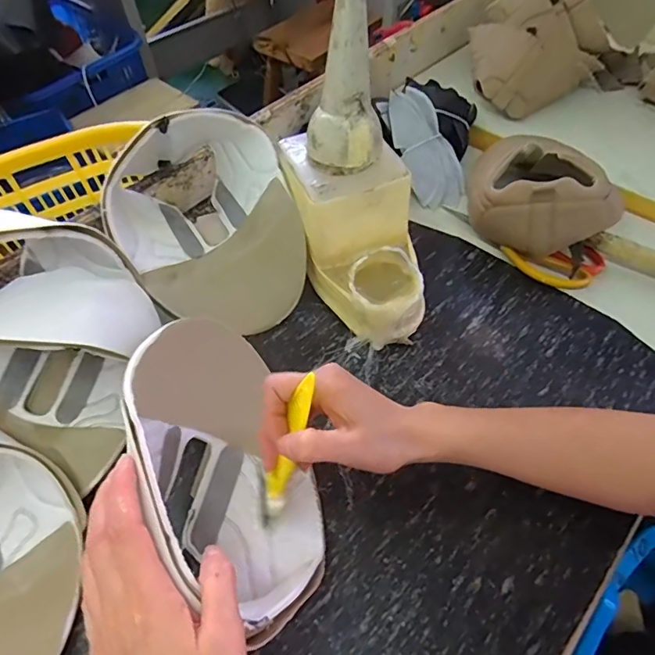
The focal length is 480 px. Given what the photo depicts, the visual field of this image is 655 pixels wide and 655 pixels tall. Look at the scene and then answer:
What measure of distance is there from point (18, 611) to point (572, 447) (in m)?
0.399

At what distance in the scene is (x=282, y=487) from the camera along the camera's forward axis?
1.133 ft

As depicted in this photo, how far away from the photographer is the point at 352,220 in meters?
0.448

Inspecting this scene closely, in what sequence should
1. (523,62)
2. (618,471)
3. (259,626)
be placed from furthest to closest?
(523,62) > (618,471) > (259,626)

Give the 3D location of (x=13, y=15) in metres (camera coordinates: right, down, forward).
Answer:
(-0.682, -0.678, 1.038)

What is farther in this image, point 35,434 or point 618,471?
point 35,434

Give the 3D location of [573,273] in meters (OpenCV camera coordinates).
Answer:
(0.262, -0.057, 0.510)

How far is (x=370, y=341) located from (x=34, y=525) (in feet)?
1.036

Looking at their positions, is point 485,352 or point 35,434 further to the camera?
point 485,352

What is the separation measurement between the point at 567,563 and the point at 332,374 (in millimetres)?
225

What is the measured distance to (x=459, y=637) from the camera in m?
0.326

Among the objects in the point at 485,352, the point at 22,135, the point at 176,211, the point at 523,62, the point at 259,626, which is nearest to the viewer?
the point at 259,626

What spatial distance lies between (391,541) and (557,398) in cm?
19.8

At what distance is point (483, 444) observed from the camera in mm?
329

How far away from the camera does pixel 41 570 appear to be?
346 mm

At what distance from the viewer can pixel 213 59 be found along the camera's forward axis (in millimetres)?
2028

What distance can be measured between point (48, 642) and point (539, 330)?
0.476 m

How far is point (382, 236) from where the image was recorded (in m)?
0.480

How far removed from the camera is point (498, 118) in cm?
66.8

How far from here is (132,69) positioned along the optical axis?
1.381m

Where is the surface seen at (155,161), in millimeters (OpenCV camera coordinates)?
(-179, -172, 495)

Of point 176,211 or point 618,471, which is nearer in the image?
point 618,471

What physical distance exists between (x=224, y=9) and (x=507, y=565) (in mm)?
2000
